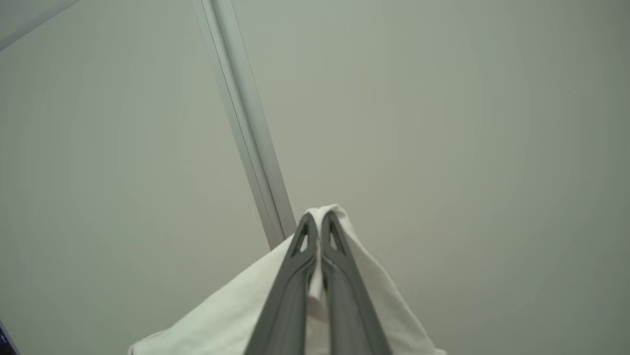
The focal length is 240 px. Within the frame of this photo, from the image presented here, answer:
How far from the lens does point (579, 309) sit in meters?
0.380

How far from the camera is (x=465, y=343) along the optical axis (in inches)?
16.31

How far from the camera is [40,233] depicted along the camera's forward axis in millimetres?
464

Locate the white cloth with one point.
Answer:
(231, 311)
